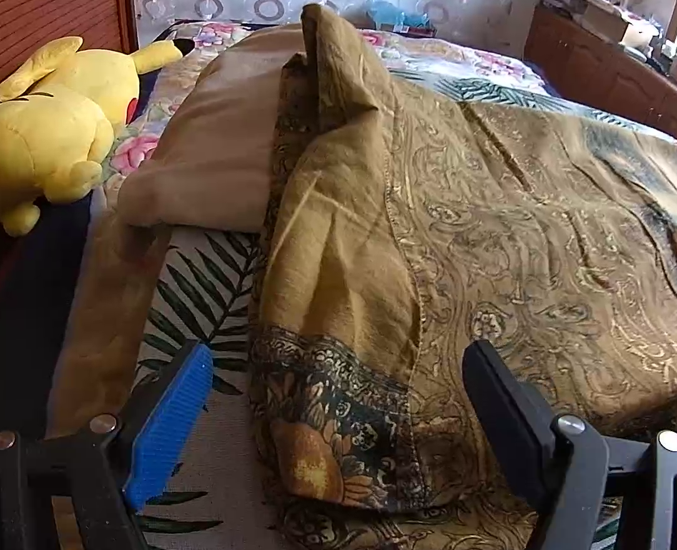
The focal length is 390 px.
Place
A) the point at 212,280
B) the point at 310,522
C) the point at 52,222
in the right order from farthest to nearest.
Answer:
1. the point at 52,222
2. the point at 212,280
3. the point at 310,522

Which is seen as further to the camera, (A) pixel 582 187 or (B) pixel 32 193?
(B) pixel 32 193

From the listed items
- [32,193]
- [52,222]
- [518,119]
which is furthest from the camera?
[52,222]

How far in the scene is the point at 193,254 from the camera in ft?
0.598

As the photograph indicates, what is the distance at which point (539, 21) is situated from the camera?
1.714 m

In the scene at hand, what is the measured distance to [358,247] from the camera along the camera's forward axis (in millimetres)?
158

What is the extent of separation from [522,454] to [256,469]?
9.2 cm

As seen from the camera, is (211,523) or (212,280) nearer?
(211,523)

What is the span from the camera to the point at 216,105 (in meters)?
0.233

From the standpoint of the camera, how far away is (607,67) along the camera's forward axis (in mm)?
1337

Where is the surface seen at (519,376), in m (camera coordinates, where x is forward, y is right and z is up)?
(0.133, 0.069, -0.039)

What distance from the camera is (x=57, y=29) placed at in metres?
0.550

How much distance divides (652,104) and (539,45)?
2.960ft

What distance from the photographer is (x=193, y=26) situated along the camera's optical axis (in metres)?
1.059

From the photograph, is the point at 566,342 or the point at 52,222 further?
the point at 52,222

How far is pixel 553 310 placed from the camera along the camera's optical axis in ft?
0.505

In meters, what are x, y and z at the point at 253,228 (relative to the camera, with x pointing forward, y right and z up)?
(0.189, -0.042, 0.023)

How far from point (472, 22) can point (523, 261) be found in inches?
86.49

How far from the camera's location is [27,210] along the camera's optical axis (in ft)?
1.474

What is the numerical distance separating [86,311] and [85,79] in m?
0.376

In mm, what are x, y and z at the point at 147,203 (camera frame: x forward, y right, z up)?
(188, -103, 37)

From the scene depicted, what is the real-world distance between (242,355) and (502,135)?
253 millimetres

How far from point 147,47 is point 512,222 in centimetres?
71.6
